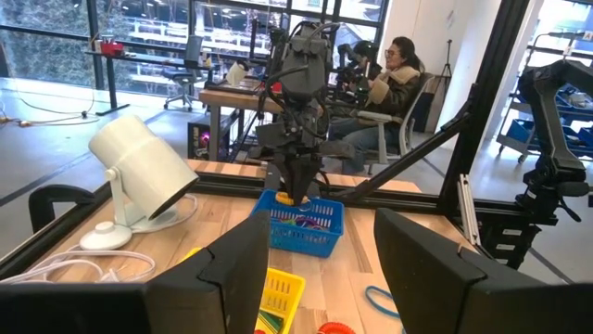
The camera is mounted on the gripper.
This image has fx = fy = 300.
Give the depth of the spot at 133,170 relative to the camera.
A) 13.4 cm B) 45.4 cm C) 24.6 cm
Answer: B
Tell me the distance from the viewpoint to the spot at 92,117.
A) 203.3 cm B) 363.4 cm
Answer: B
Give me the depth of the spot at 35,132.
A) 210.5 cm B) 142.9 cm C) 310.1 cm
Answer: C
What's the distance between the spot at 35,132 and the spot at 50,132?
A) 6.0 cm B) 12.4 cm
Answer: B
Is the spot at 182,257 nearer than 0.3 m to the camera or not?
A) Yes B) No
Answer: B
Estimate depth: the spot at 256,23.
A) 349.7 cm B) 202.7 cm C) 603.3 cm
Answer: A
